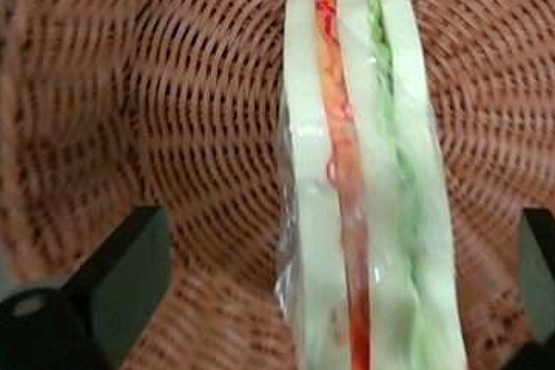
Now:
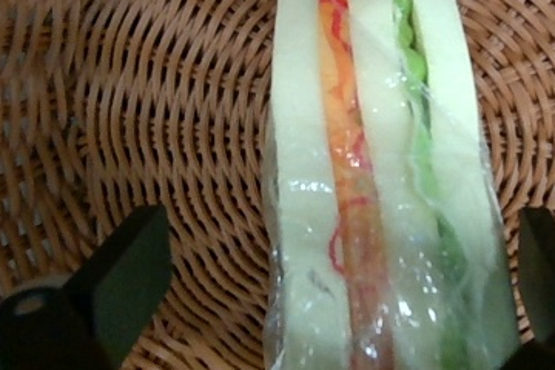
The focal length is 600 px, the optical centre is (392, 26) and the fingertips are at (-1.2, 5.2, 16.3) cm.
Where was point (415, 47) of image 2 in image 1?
[384, 40]
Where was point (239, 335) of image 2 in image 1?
[256, 266]
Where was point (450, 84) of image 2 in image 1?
[407, 64]
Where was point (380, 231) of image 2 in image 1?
[359, 160]
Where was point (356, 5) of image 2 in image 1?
[342, 11]
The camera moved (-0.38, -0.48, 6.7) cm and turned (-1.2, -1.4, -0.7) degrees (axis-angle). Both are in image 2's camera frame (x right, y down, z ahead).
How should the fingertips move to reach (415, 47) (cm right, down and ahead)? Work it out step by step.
Match in image 1: (384, 40)
Lens distortion: small
Without the rotation = (384, 40) rotated by (1.2, 1.4, 0.7) degrees = (399, 27)
Disparity in y = 27 - 47 = -20 px
Pixels from centre = 27 - 26 = 1 px
Depth = (focal length * move down - pixels from centre * move ahead) / disparity = (600 * (-0.48) - 1 * 6.7) / (-20) = (-288 - 6.7) / (-20) = -294.7 / (-20) = 14.7 cm
Right of the camera = (x - centre x) * depth / focal length = (415 - 392) * 14.7 / 600 = 0.6 cm
Down from the camera = (y - centre y) * depth / focal length = (47 - 26) * 14.7 / 600 = 0.5 cm
Offset = (right, down, depth) - fingertips = (0.6, 0.5, 14.7) - (-1.2, 5.2, 16.3) = (1.8, -4.7, -1.6) cm
Between the fingers? no
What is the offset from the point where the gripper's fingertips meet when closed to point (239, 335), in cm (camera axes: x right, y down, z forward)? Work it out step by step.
Match in image 1: (256, 266)
Lens distortion: small
Without the rotation = (256, 266) rotated by (1.2, 1.4, 0.7) degrees = (270, 249)
Disparity in y = 249 - 335 = -86 px
Pixels from centre = 249 - 26 = 223 px
Depth = (focal length * move down - pixels from centre * move ahead) / disparity = (600 * (-0.48) - 223 * 6.7) / (-86) = (-288 - 1494.1) / (-86) = -1782.1 / (-86) = 20.7 cm
Right of the camera = (x - centre x) * depth / focal length = (239 - 392) * 20.7 / 600 = -5.3 cm
Down from the camera = (y - centre y) * depth / focal length = (335 - 26) * 20.7 / 600 = 10.7 cm
Offset = (right, down, depth) - fingertips = (-5.3, 10.7, 20.7) - (-1.2, 5.2, 16.3) = (-4.1, 5.5, 4.4) cm
Between the fingers? no
